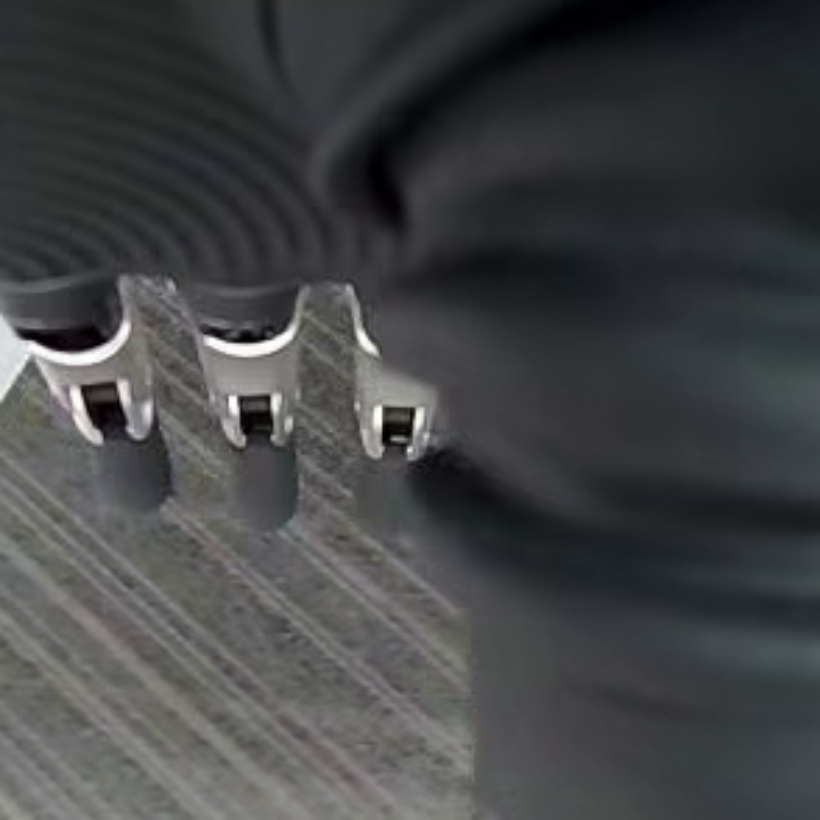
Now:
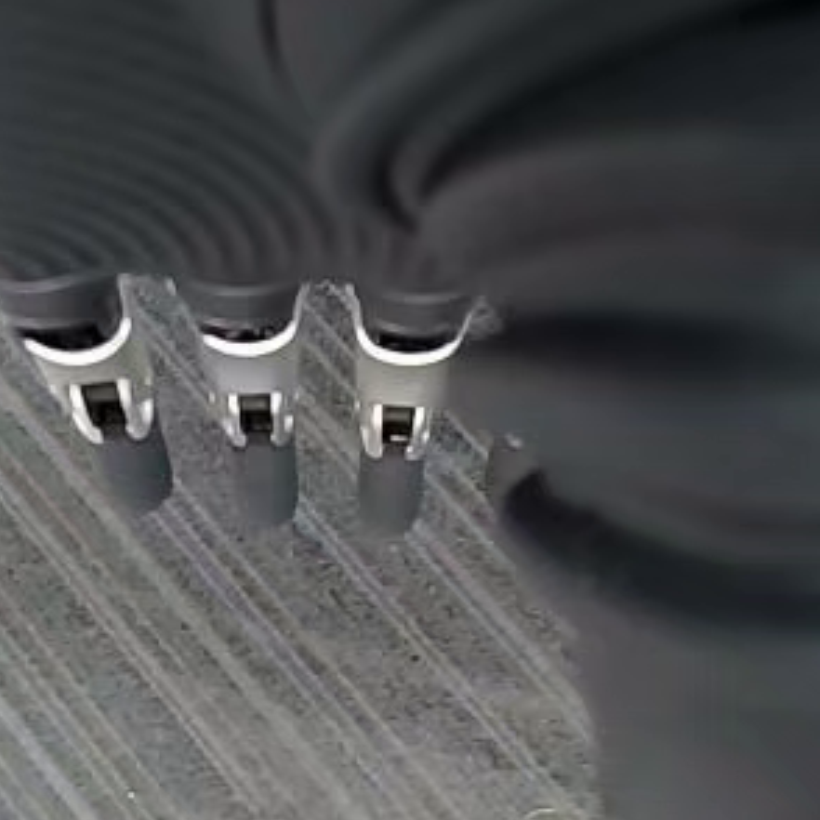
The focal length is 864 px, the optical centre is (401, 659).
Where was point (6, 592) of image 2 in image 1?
[8, 707]
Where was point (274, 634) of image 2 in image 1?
[256, 709]
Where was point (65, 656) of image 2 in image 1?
[69, 759]
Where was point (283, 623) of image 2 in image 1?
[262, 697]
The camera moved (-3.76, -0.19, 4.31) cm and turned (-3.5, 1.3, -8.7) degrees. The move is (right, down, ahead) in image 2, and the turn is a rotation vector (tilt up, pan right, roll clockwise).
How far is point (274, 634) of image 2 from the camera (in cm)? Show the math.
In image 1: (256, 709)
Lens distortion: small
Without the rotation = (256, 709) rotated by (3.5, -1.3, 8.7) degrees = (234, 632)
Disparity in x = 234 - 274 = -40 px
Pixels from centre = 234 - 401 = -167 px
Depth = (focal length * move right - pixels from centre * move ahead) / disparity = (864 * (-3.76) - (-167) * 4.31) / (-40) = (-3248.64 - (-719.77)) / (-40) = -2528.87 / (-40) = 63.2 cm
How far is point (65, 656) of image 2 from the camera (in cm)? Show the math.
In image 1: (69, 759)
Lens distortion: small
Without the rotation = (69, 759) rotated by (3.5, -1.3, 8.7) degrees = (40, 654)
Disparity in x = 40 - 65 = -25 px
Pixels from centre = 40 - 401 = -361 px
Depth = (focal length * move right - pixels from centre * move ahead) / disparity = (864 * (-3.76) - (-361) * 4.31) / (-25) = (-3248.64 - (-1555.91)) / (-25) = -1692.73 / (-25) = 67.7 cm
